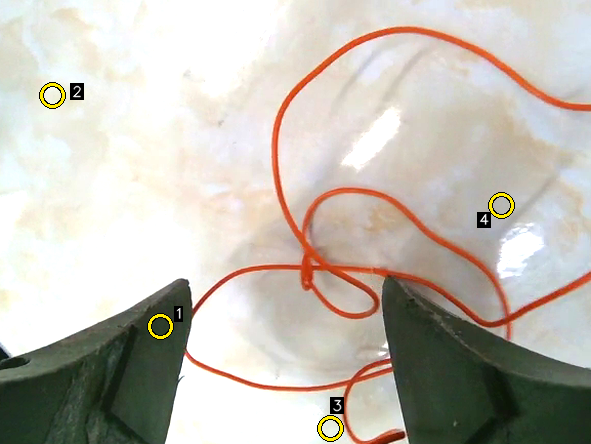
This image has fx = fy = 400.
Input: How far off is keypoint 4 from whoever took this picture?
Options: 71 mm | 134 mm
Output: 134 mm
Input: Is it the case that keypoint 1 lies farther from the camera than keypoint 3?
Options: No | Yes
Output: No
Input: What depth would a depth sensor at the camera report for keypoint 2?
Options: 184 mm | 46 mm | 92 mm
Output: 184 mm
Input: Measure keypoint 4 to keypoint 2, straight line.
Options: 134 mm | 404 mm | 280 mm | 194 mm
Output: 194 mm
